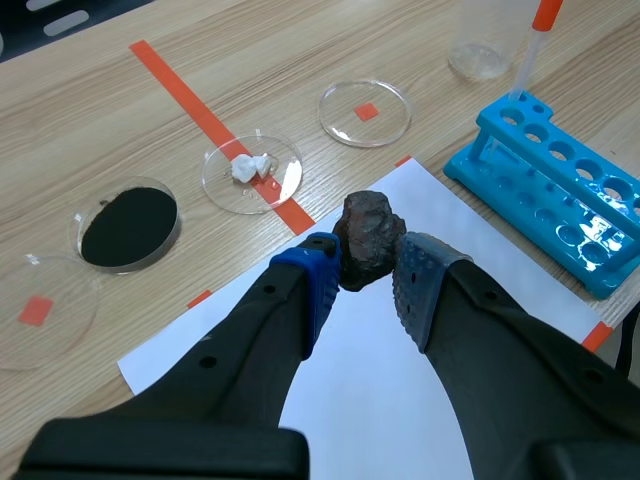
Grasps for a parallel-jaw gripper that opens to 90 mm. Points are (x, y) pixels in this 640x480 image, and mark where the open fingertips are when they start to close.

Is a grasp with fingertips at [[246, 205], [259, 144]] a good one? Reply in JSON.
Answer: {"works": true}

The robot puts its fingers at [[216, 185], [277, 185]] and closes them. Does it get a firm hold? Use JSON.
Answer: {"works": false, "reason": "slips"}

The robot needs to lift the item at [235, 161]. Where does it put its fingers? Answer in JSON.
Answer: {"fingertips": [[250, 192], [251, 154]]}

